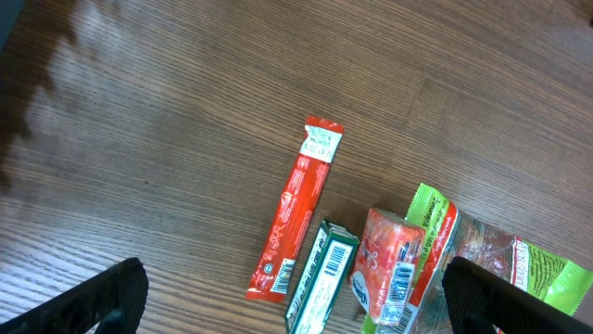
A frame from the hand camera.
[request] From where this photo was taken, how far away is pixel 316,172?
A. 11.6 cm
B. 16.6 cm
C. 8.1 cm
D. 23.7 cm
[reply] D
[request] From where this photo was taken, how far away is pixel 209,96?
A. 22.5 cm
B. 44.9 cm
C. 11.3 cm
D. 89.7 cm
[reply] A
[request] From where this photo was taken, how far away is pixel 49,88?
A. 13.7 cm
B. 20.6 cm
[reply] B
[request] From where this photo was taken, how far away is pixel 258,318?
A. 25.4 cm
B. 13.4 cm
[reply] A
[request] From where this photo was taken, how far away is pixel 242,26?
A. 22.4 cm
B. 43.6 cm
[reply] A
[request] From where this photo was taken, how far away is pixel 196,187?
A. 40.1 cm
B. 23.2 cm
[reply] B
